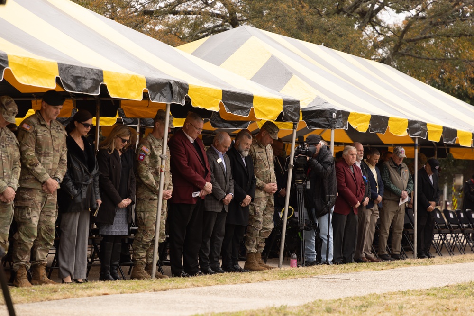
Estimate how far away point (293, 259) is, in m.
18.937
